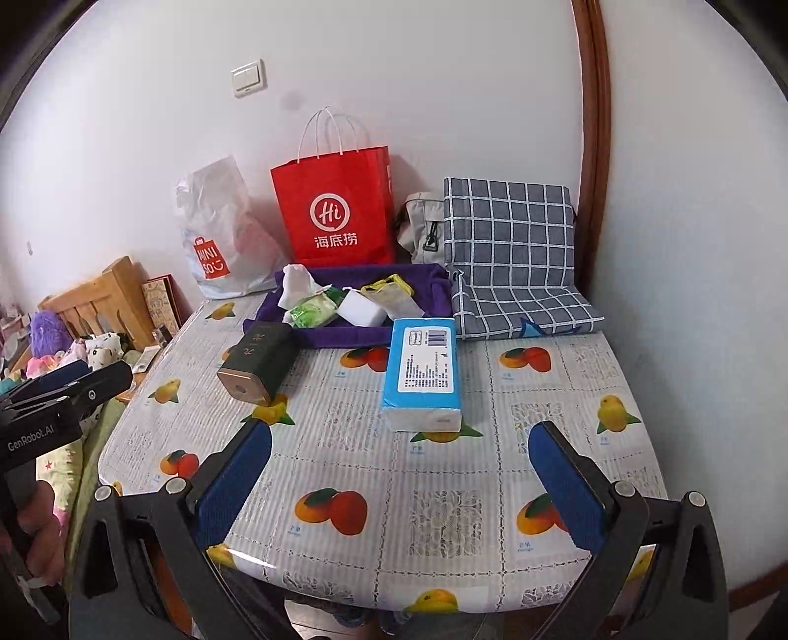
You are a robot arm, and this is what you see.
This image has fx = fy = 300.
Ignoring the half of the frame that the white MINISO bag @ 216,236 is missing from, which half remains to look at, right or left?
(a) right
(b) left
b
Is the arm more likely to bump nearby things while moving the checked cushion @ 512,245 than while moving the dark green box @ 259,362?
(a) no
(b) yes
b
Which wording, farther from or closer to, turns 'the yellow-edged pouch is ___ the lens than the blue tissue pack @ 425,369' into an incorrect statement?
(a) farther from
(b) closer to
b
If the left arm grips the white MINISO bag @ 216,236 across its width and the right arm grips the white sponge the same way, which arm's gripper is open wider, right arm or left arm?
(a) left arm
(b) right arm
a
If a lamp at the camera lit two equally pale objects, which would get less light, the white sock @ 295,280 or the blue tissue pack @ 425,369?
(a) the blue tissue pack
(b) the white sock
b
